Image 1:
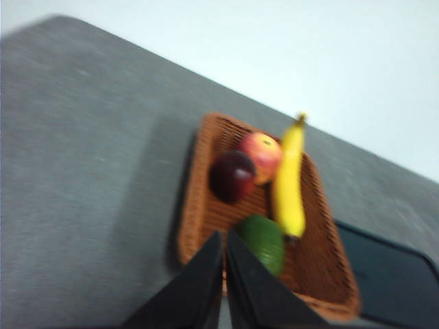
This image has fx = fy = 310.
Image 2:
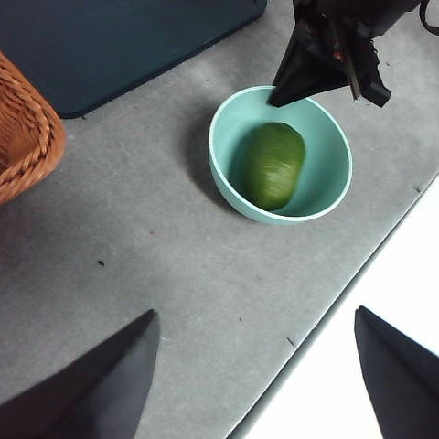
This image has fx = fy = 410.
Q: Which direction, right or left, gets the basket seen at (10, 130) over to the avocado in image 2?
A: right
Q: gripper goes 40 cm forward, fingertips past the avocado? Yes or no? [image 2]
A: yes
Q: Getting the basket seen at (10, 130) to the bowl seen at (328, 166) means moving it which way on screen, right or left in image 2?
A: right
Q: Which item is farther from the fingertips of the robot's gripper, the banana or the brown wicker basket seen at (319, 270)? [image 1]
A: the banana
